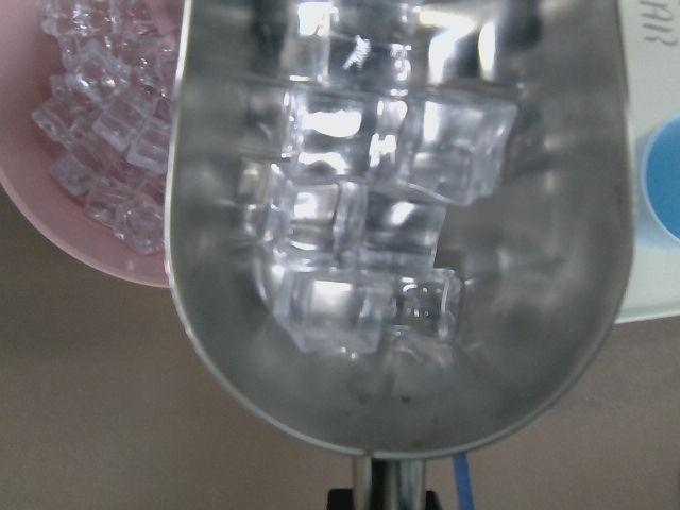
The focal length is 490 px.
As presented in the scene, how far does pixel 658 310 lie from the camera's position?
0.321 m

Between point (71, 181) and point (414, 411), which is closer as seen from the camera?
point (414, 411)

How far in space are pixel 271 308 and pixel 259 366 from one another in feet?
0.091

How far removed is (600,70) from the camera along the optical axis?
16.9 centimetres

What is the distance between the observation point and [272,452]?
30.8 cm

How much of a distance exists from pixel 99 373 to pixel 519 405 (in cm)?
26.8

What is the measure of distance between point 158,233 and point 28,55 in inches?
4.39

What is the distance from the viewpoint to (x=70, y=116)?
10.13 inches

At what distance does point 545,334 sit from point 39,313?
295mm

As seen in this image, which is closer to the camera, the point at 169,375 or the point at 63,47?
the point at 63,47

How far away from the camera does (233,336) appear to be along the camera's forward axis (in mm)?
141

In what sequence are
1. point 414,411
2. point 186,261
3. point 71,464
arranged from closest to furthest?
1. point 414,411
2. point 186,261
3. point 71,464

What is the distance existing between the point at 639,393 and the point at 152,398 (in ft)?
1.027

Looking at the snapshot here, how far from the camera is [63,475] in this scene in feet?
0.991

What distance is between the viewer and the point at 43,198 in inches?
9.57

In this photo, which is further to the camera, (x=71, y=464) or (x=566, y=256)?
(x=71, y=464)

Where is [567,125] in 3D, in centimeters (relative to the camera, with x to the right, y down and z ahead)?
(8.1, -4.5, 17.5)

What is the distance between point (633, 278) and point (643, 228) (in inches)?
2.67

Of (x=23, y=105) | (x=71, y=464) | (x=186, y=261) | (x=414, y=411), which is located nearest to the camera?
(x=414, y=411)

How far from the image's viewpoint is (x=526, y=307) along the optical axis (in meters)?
0.160

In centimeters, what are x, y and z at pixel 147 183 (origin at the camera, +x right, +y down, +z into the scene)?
(-10.3, -3.7, 26.0)

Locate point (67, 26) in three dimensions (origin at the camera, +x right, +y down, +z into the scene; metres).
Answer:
(-0.143, -0.119, 0.255)

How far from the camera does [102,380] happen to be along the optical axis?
12.02 inches
